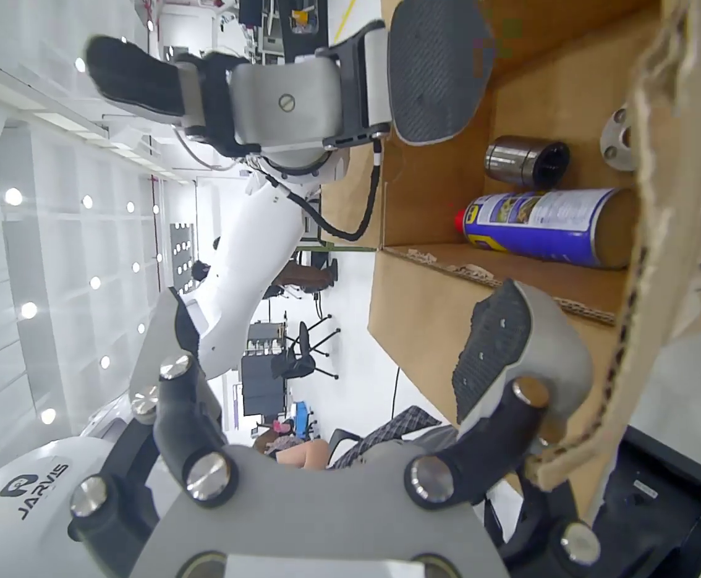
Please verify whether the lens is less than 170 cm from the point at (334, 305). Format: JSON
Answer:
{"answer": false}
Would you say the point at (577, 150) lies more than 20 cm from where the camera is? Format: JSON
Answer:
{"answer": true}
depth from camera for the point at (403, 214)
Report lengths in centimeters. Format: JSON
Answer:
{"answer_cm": 39.5}
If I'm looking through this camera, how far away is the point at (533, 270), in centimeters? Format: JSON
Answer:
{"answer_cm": 24.8}
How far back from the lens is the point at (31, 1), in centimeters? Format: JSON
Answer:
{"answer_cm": 280.6}
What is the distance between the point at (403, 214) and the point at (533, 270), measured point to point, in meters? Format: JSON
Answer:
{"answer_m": 0.189}
